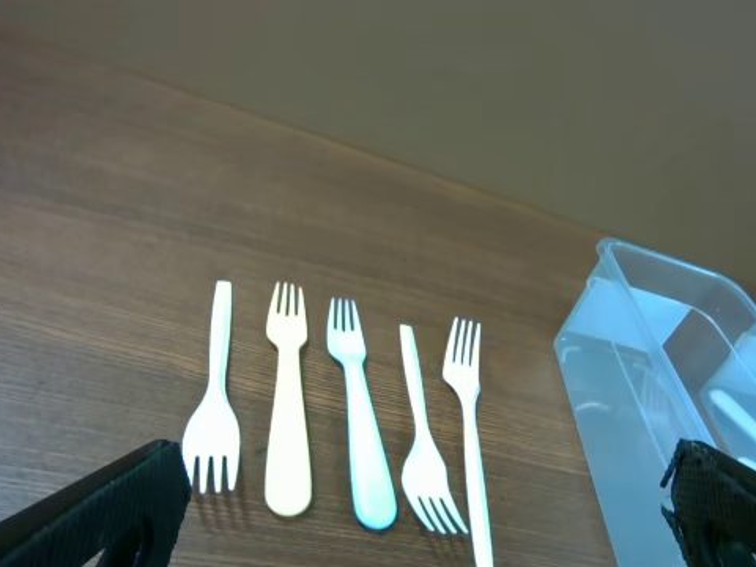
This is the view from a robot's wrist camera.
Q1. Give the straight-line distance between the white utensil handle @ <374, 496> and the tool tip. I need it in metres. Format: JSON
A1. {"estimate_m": 0.183}

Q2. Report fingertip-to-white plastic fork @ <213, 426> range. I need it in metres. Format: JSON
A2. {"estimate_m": 0.201}

